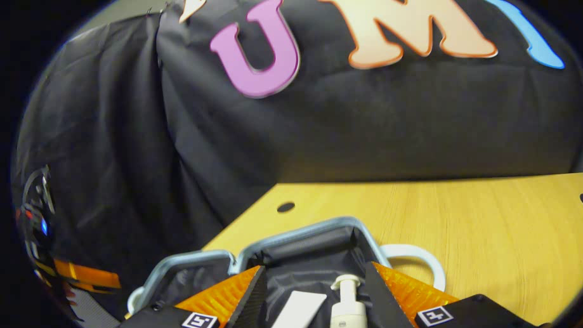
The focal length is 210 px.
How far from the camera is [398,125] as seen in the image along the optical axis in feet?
1.393

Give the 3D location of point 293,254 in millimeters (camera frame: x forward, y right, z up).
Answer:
(322, 0, -178)

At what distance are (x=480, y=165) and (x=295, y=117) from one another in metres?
0.524

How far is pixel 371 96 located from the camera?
425 mm

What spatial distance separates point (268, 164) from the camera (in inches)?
27.46

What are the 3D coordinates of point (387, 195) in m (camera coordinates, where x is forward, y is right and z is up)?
(0.467, 0.243, -0.089)

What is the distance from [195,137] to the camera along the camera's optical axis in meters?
0.822

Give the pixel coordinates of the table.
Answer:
(492,228)

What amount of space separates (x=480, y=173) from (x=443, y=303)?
19.92 inches

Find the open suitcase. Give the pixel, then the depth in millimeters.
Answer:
(314, 235), 329 millimeters

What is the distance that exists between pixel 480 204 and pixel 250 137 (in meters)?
0.694

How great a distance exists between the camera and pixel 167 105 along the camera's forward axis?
817mm

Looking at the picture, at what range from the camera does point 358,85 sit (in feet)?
1.398

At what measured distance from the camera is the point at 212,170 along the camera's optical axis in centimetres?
88.9

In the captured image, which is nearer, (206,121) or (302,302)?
(302,302)

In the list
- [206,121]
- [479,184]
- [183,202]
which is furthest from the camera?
[183,202]

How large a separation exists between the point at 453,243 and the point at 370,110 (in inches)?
14.82

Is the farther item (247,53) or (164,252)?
(164,252)

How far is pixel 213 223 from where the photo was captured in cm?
104.7
